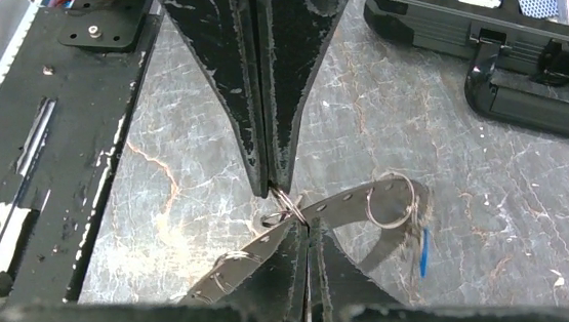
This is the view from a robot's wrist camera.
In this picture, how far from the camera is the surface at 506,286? about 292 mm
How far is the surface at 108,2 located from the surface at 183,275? about 279 mm
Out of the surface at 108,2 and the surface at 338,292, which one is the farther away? the surface at 108,2
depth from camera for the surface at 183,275 about 310 mm
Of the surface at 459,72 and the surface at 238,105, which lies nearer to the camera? the surface at 238,105
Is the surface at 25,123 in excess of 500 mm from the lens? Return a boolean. false
